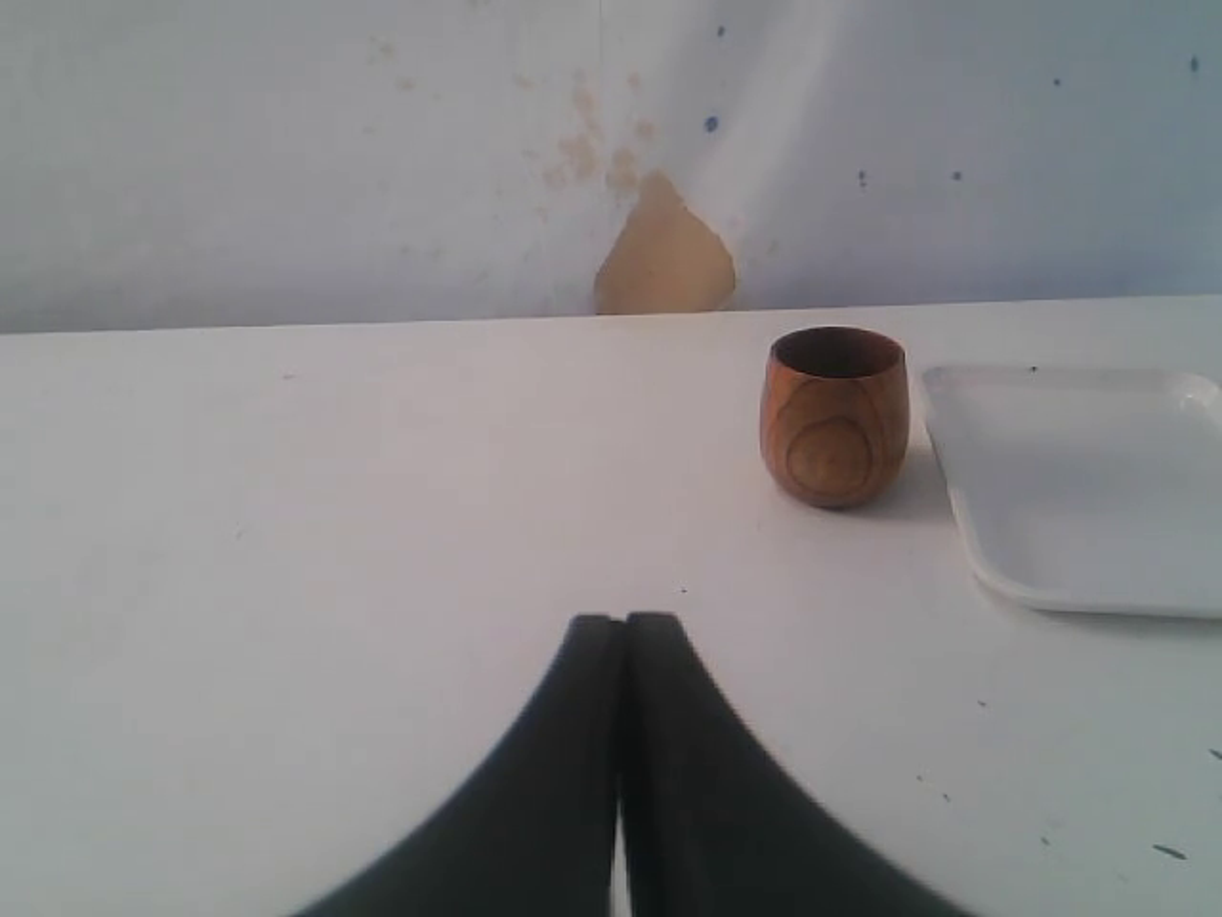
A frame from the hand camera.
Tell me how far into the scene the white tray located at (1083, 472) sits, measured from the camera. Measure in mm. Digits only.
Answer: 428
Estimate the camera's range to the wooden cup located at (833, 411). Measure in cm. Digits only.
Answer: 38.7
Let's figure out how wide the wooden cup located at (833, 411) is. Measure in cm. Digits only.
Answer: 6.1
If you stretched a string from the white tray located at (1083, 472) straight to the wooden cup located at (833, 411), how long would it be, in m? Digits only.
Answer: 0.131
